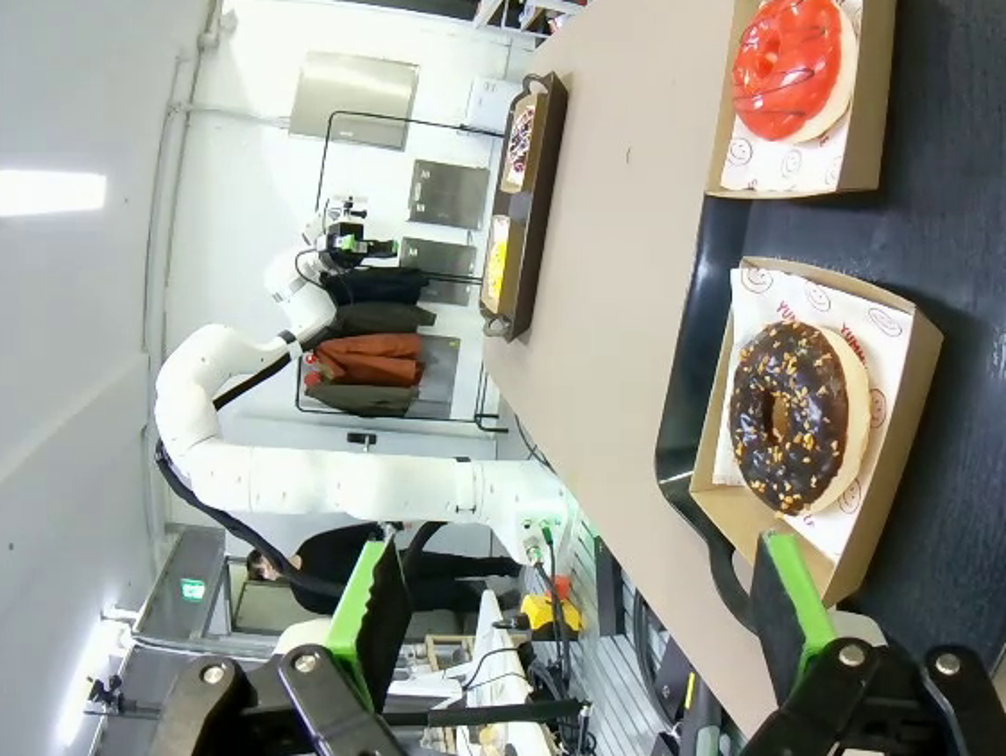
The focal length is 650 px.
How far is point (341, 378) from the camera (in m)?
4.023
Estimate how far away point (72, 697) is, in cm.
226.6
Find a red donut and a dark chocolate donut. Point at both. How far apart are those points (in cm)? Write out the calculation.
Red donut: pixel (793, 58), depth: about 30.3 cm
Dark chocolate donut: pixel (799, 416), depth: about 28.4 cm
Offset in the image plane: about 18.8 cm
Depth offset = 30.3 - 28.4 = 1.9 cm
Total distance = sqrt(offset in the image plane^2 + depth offset^2) = sqrt(18.8^2 + 1.9^2) = 18.9 cm
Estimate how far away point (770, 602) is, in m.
0.113
